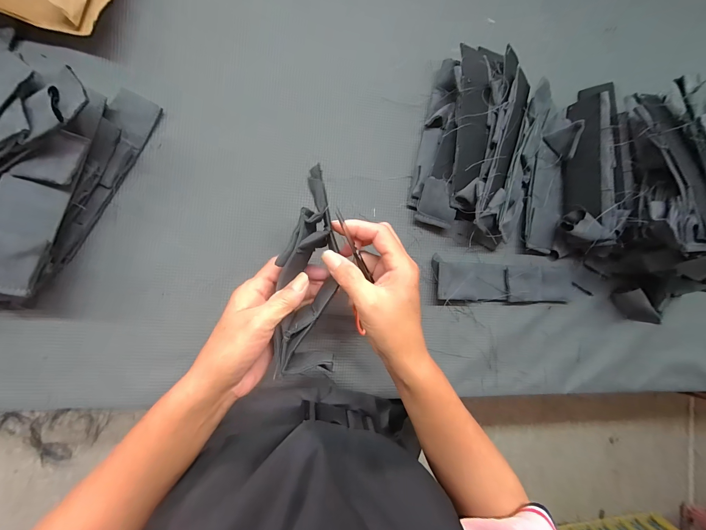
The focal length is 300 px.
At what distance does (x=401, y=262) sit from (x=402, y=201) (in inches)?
6.36

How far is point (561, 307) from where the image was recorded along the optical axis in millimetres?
415

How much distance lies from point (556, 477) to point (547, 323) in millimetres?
1397

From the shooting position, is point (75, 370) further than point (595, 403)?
No

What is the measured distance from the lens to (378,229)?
0.24m

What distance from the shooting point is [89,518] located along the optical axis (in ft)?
0.67

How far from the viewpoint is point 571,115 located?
1.392ft

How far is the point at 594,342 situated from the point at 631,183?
0.724 ft

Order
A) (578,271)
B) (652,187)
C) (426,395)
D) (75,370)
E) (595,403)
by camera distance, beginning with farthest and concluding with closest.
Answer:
(595,403) > (578,271) > (652,187) > (75,370) > (426,395)

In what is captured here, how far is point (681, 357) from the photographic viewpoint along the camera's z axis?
476 millimetres

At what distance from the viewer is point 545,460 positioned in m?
1.33

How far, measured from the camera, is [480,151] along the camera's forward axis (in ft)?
1.18

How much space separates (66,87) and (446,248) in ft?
1.34

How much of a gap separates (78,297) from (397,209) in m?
0.37

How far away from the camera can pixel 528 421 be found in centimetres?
132.2

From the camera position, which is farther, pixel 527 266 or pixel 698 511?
pixel 698 511

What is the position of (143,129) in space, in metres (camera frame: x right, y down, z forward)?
(-0.222, -0.144, 0.315)

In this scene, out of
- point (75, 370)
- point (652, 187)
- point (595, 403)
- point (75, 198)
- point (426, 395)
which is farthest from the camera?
point (595, 403)

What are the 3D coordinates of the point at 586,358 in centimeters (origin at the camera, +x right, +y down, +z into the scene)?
(33.8, 13.4, 42.9)

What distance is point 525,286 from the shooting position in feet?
1.28

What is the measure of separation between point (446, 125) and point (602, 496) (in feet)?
6.09

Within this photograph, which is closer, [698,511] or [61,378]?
[61,378]

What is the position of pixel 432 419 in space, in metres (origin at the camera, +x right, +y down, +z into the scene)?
(0.068, 0.132, 0.255)
